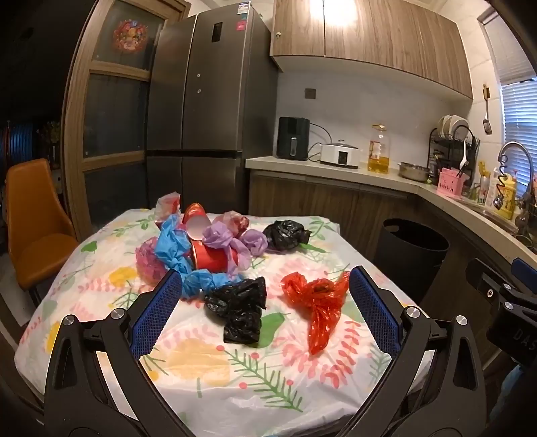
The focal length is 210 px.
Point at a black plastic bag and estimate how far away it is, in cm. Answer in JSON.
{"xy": [284, 235], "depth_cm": 45.1}
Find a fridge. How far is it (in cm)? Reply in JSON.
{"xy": [211, 110], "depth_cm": 95.0}
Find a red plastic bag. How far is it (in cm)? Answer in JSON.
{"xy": [323, 296], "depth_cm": 27.1}
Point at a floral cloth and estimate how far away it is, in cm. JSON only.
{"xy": [189, 349], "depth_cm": 20.4}
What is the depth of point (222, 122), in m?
0.958
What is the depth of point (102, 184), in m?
0.940
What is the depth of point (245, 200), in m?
1.191
